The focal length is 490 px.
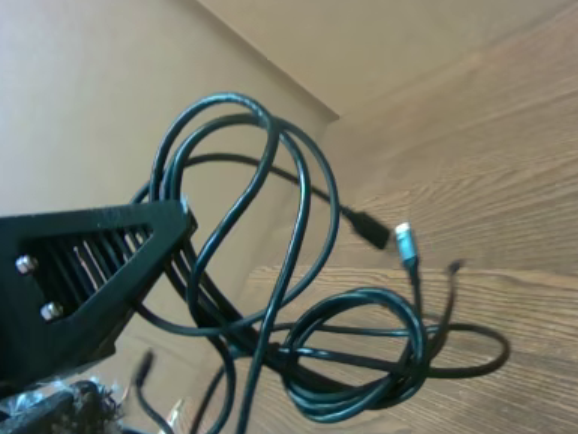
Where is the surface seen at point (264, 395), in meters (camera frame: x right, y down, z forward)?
(-0.033, 0.255, 0.698)

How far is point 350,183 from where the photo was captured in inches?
33.52

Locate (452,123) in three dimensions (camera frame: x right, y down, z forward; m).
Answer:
(0.227, -0.130, 0.656)

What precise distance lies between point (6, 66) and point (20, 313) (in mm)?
883

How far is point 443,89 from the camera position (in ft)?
2.416

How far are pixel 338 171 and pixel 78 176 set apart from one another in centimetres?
47.8

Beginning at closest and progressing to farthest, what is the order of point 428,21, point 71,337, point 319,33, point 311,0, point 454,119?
point 71,337 → point 454,119 → point 428,21 → point 311,0 → point 319,33

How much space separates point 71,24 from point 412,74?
63.8 cm

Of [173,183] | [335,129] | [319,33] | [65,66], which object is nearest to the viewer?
[173,183]

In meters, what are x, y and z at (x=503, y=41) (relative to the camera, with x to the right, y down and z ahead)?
(0.302, -0.248, 0.656)

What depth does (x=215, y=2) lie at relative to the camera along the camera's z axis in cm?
97.4

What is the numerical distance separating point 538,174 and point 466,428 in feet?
0.829

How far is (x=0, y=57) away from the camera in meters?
0.932

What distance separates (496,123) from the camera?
1.855 ft

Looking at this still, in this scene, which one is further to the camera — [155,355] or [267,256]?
[267,256]

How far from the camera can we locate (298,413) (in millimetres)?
599

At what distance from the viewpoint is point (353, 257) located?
0.694 m

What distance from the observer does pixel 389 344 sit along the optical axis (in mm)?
516

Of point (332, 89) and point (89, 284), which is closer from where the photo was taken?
point (89, 284)

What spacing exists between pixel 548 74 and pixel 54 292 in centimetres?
54.1

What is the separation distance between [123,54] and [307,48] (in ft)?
1.170

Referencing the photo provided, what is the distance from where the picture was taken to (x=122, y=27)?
1.008 metres

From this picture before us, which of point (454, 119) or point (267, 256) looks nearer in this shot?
point (454, 119)
